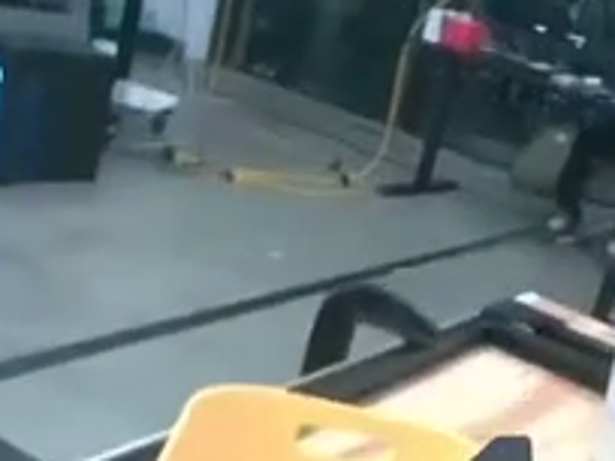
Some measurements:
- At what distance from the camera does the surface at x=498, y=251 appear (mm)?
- 4260 millimetres
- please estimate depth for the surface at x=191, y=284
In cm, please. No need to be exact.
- 340 centimetres
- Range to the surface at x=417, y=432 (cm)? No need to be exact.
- 48 centimetres
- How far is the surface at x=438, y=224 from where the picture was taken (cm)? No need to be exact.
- 467 centimetres
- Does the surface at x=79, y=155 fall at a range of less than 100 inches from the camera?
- No
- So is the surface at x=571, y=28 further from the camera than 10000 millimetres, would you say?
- No
